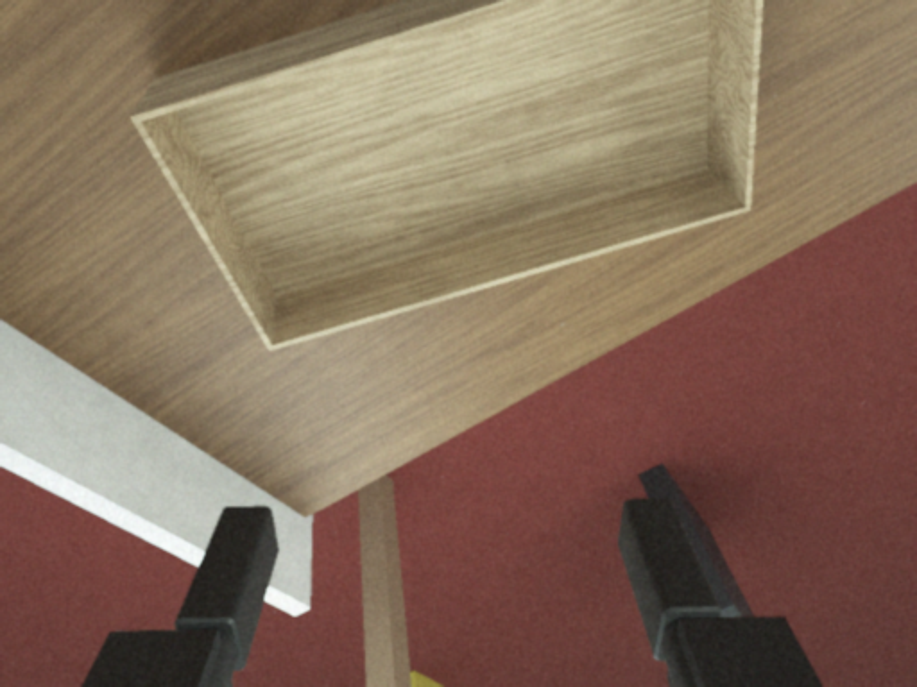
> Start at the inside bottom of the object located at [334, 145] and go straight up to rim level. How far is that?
6.6 centimetres
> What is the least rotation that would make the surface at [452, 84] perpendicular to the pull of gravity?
0 deg
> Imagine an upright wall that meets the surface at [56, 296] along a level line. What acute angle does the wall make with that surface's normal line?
0 deg
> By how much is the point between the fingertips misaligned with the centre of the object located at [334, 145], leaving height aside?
10.6 centimetres
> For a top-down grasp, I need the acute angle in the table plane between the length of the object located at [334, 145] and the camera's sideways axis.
14 deg
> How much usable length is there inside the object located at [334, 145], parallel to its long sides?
37.7 centimetres
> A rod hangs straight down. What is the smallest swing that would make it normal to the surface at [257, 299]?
89 deg
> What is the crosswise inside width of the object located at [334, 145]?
18.6 centimetres
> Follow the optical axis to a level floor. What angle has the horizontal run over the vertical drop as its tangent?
40 deg
